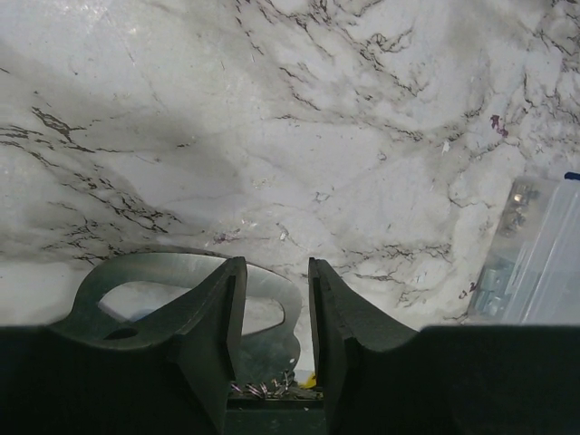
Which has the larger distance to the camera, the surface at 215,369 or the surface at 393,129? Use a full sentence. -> Given the surface at 215,369 and the surface at 393,129, the farther one from the lens is the surface at 393,129.
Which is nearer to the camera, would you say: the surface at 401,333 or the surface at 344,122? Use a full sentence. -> Weighing the surface at 401,333 against the surface at 344,122 for camera distance, the nearer is the surface at 401,333.
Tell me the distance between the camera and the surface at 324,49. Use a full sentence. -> The distance between the lens and the surface at 324,49 is 18 centimetres.
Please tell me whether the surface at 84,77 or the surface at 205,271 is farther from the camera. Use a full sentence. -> Comparing the surface at 205,271 and the surface at 84,77, the more distant object is the surface at 205,271.
